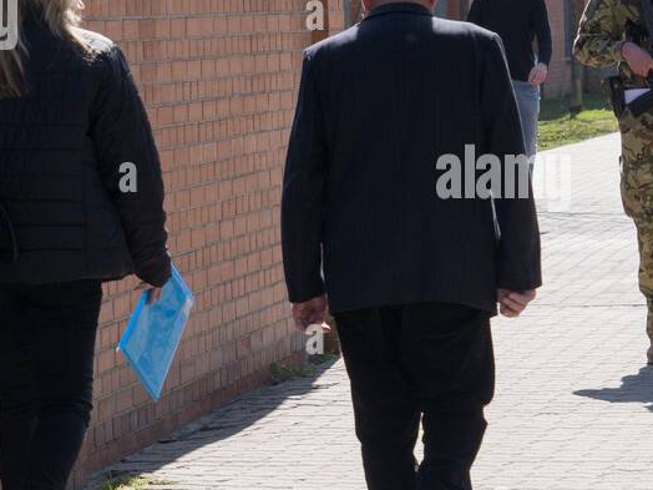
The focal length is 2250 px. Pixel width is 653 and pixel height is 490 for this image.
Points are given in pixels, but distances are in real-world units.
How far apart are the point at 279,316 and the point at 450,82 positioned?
4805 millimetres

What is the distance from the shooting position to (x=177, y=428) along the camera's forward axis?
9472 mm

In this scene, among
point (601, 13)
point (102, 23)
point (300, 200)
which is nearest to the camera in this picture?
point (300, 200)

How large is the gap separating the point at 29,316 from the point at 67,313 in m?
0.11

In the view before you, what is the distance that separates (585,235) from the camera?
16821mm

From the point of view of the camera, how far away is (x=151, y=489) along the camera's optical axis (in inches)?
325

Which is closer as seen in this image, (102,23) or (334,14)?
(102,23)

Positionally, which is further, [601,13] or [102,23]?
[601,13]

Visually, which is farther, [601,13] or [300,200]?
[601,13]

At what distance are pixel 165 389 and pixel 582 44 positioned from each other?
261 centimetres

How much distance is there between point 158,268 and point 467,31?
3.87 feet

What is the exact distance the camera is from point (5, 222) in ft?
21.1

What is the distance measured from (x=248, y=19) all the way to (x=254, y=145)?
0.60 meters

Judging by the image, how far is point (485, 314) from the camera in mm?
6317

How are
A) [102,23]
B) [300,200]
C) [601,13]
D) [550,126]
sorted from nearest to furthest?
[300,200] < [102,23] < [601,13] < [550,126]

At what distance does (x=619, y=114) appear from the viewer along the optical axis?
1027 centimetres

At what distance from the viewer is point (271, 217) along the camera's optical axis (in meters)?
11.0

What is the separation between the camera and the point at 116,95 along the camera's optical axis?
656 cm

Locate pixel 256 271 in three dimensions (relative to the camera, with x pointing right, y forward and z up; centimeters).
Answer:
(-33, 1061, -12)

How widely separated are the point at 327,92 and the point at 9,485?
148cm

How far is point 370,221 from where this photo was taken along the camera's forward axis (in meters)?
6.27

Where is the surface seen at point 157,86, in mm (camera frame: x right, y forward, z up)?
(-694, 9347, 653)

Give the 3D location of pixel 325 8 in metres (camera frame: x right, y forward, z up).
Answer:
(0.00, 11.59, 1.22)
